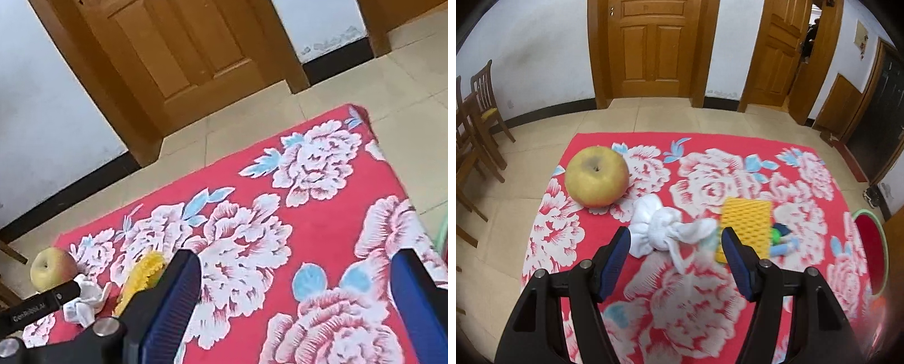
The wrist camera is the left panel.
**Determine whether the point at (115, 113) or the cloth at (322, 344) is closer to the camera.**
The cloth at (322, 344) is closer.

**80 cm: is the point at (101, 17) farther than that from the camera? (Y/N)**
Y

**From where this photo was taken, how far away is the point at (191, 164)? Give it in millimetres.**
Roughly 1740 mm.

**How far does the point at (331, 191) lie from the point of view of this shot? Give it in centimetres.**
Somewhere near 36 cm.

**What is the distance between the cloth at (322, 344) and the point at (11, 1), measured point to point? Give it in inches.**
74 in or so.

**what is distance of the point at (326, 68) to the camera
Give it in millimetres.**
Close to 1644 mm.

